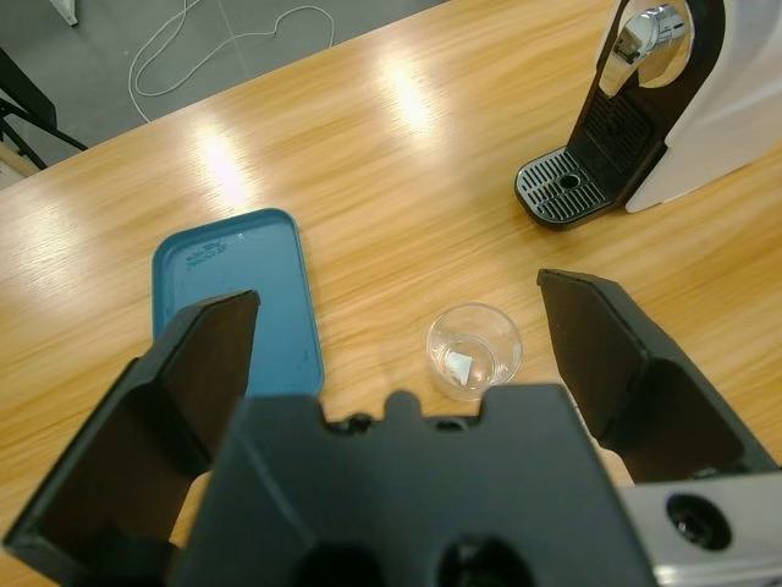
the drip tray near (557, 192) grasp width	7.7 centimetres.
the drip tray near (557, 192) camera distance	37.7 centimetres.
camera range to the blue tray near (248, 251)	41.6 centimetres.
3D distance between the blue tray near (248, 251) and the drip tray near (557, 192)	34.4 centimetres.
